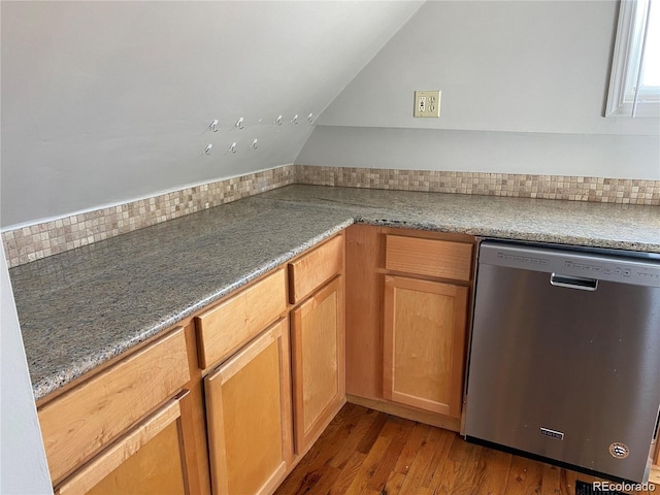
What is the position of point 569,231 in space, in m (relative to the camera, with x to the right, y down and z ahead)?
(0.82, -0.05, 1.68)

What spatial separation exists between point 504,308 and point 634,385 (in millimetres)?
472

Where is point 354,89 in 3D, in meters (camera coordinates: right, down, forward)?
(0.12, -0.75, 2.34)

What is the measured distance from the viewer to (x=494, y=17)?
2041 mm

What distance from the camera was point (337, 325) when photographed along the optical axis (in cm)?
199

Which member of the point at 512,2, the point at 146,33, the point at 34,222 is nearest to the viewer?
the point at 146,33

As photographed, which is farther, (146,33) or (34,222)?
(34,222)

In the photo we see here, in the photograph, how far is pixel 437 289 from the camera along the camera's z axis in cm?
187

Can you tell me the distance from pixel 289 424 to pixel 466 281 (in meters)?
0.82

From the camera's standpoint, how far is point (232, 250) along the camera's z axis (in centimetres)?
153

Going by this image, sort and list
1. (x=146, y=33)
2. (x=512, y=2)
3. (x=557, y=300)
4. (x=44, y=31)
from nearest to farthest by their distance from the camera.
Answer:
(x=44, y=31) < (x=146, y=33) < (x=557, y=300) < (x=512, y=2)

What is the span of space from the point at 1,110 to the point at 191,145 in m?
0.73

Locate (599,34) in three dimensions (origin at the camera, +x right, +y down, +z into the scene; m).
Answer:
(1.05, -0.83, 1.92)

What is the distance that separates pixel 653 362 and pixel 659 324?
0.14m

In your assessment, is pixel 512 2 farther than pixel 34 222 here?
Yes

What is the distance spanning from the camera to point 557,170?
2.18 meters

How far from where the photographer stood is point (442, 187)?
2377 millimetres

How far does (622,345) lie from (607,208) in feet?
2.15

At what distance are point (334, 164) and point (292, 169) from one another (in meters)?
0.24

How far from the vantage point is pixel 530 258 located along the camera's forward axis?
166 cm

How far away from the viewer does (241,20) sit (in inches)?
53.1

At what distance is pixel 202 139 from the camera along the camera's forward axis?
173 cm

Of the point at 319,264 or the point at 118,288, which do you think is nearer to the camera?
the point at 118,288
